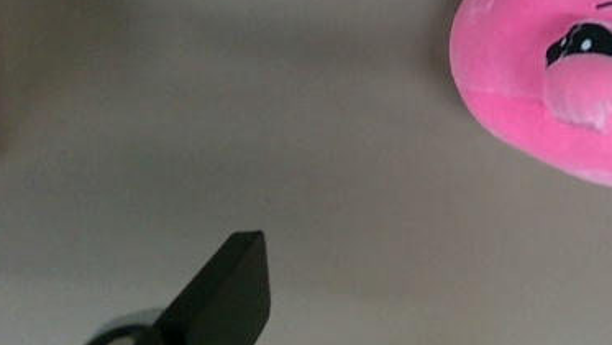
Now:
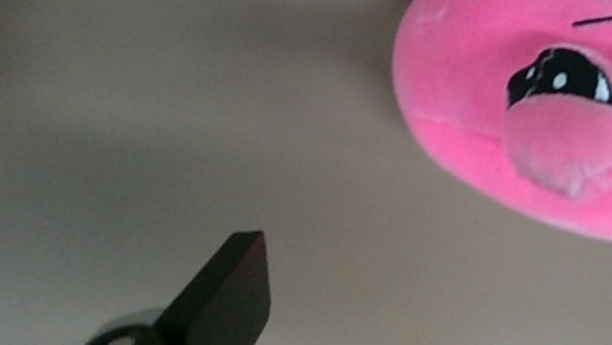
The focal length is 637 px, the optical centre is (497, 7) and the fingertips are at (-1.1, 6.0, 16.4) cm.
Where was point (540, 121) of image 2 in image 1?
[572, 74]
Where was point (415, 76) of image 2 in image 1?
[469, 57]
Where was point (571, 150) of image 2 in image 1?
[596, 92]
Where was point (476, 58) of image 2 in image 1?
[519, 38]
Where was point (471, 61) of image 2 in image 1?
[515, 40]
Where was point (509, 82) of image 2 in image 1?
[546, 52]
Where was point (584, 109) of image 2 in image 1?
[606, 63]
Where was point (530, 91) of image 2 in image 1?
[563, 53]
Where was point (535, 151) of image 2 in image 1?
[569, 96]
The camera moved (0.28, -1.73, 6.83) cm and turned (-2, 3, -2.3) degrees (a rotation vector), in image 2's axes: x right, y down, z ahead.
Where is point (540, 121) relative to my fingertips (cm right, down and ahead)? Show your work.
In image 1: (572, 74)
Lens distortion: small
Without the rotation = (572, 74) rotated by (2, -3, 2.3) degrees = (536, 54)
Shift in y = 54 - 121 = -67 px
Pixels from centre = 54 - 7 = 47 px
Depth = (focal length * move down - pixels from centre * move ahead) / shift = (637 * (-1.73) - 47 * 6.83) / (-67) = (-1102.01 - 321.01) / (-67) = -1423.02 / (-67) = 21.2 cm
Right of the camera = (x - centre x) * depth / focal length = (540 - 497) * 21.2 / 637 = 1.4 cm
Down from the camera = (y - centre y) * depth / focal length = (121 - 7) * 21.2 / 637 = 3.8 cm
From the fingertips = (right, down, depth) - fingertips = (1.4, 3.8, 21.2) - (-1.1, 6.0, 16.4) = (2.5, -2.2, 4.8) cm
Between the fingers? no
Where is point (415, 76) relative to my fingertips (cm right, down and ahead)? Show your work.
In image 1: (469, 57)
Lens distortion: small
Without the rotation = (469, 57) rotated by (2, -3, 2.3) degrees = (434, 33)
Shift in y = 33 - 76 = -43 px
Pixels from centre = 33 - 7 = 26 px
Depth = (focal length * move down - pixels from centre * move ahead) / shift = (637 * (-1.73) - 26 * 6.83) / (-43) = (-1102.01 - 177.58) / (-43) = -1279.59 / (-43) = 29.8 cm
Right of the camera = (x - centre x) * depth / focal length = (415 - 497) * 29.8 / 637 = -3.8 cm
Down from the camera = (y - centre y) * depth / focal length = (76 - 7) * 29.8 / 637 = 3.2 cm
From the fingertips = (right, down, depth) - fingertips = (-3.8, 3.2, 29.8) - (-1.1, 6.0, 16.4) = (-2.7, -2.8, 13.4) cm
Between the fingers? no
